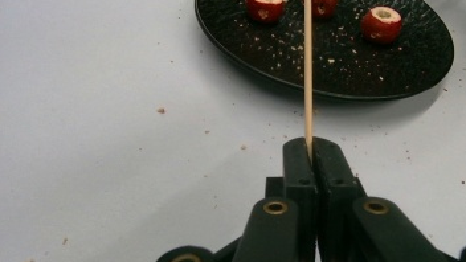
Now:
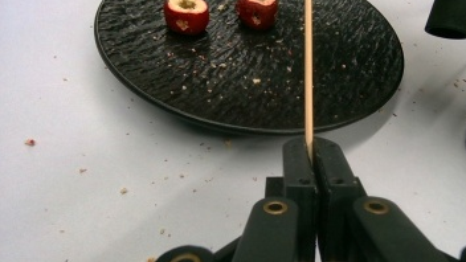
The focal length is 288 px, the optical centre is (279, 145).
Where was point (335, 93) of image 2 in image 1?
[398, 70]
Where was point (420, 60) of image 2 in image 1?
[459, 44]
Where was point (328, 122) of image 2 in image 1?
[402, 91]
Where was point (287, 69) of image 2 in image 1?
[353, 51]
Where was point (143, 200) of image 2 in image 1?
[260, 154]
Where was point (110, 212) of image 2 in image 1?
[237, 163]
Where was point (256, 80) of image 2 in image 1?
[330, 60]
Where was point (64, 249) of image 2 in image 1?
[210, 189]
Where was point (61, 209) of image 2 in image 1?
[199, 160]
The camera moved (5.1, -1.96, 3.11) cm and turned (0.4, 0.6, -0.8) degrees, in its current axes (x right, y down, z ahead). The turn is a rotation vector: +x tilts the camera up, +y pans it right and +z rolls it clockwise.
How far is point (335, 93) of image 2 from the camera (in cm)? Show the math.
Same point in image 1: (398, 70)
Lens distortion: small
Without the rotation = (398, 70) rotated by (-0.4, -0.6, 0.8) degrees = (395, 74)
Parallax in x = 395 - 335 = 60 px
Pixels from centre = 395 - 279 = 116 px
Depth = (focal length * move right - pixels from centre * move ahead) / parallax = (288 * 5.1 - 116 * 3.11) / 60 = (1468.8 - 360.76) / 60 = 1108.04 / 60 = 18.5 cm
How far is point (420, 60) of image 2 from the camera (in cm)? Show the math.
Same point in image 1: (459, 44)
Lens distortion: small
Without the rotation = (459, 44) rotated by (-0.4, -0.6, 0.8) degrees = (456, 49)
Parallax in x = 456 - 420 = 36 px
Pixels from centre = 456 - 279 = 177 px
Depth = (focal length * move right - pixels from centre * move ahead) / parallax = (288 * 5.1 - 177 * 3.11) / 36 = (1468.8 - 550.47) / 36 = 918.33 / 36 = 25.5 cm
